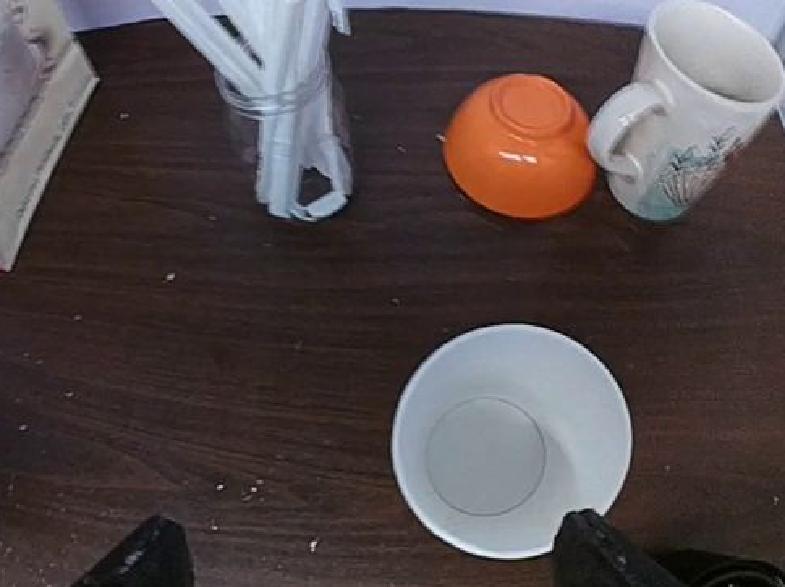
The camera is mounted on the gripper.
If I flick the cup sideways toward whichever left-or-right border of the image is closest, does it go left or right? right
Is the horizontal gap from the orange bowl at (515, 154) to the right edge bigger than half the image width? no
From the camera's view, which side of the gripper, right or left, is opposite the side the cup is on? left
